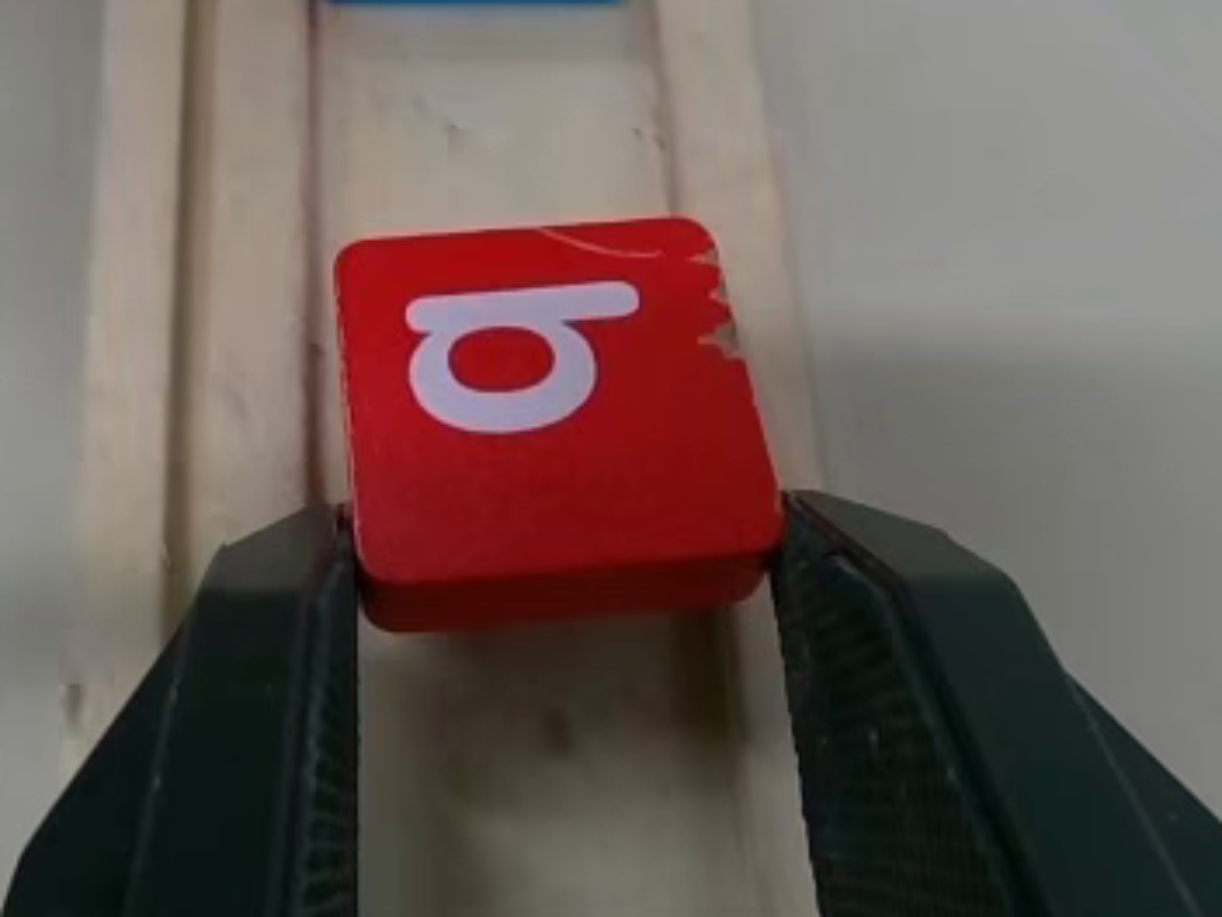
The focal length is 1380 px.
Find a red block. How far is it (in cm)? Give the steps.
Pixel: (560, 460)
Endpoints: (347, 440), (756, 407)
Size in pixels = sqrt((756 - 347)^2 + (440 - 407)^2) = 410 px
Real size: about 2.9 cm
Distance = focal length * real size / size in pixels = 1380 * 2.9 / 410 = 9.8 cm
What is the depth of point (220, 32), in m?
0.132
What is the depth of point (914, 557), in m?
0.080
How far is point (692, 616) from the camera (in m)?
0.112
